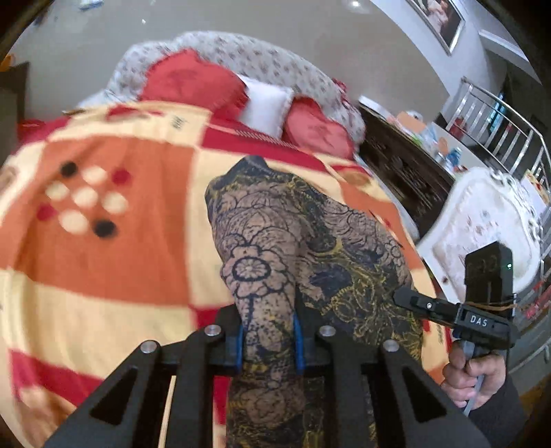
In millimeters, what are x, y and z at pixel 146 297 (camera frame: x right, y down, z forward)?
(-124, 64, 185)

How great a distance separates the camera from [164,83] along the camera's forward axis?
1.749 ft

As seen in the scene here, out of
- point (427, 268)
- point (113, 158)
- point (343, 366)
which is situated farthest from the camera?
point (427, 268)

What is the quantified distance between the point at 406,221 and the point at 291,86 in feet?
2.671

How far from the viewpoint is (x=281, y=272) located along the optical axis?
104mm

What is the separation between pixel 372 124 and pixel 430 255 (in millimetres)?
970

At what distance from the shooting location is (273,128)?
31.12 inches

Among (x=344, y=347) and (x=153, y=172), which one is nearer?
(x=344, y=347)

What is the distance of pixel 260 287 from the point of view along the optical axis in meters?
0.096

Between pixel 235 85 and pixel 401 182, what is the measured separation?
3.335 ft

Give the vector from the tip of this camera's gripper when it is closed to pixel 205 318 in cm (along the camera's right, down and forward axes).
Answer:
(-6.3, 5.2, 6.9)

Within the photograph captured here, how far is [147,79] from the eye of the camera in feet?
1.800

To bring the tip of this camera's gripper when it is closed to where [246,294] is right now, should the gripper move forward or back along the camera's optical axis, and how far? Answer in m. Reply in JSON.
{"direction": "back", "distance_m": 0.035}

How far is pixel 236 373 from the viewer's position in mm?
67

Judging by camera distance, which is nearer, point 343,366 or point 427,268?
point 343,366

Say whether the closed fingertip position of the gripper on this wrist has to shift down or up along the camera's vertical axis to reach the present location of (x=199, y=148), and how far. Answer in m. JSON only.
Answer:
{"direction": "up", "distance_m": 0.182}

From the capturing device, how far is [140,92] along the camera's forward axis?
578 millimetres

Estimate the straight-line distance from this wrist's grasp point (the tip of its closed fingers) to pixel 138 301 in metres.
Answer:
0.143

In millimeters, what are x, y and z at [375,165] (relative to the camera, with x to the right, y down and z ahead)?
(705, -449, 1176)

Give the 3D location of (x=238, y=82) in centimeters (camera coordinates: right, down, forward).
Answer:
(-9.7, -53.6, 59.5)

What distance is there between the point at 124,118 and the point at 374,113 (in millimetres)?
1454

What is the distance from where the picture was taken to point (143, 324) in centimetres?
16.7

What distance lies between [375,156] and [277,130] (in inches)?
29.90

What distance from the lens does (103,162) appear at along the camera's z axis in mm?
232

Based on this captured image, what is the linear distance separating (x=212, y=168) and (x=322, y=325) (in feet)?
0.942

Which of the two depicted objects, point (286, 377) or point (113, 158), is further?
point (113, 158)

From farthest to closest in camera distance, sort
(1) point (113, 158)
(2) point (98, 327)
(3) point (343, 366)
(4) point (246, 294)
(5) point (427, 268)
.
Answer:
(5) point (427, 268)
(1) point (113, 158)
(2) point (98, 327)
(4) point (246, 294)
(3) point (343, 366)
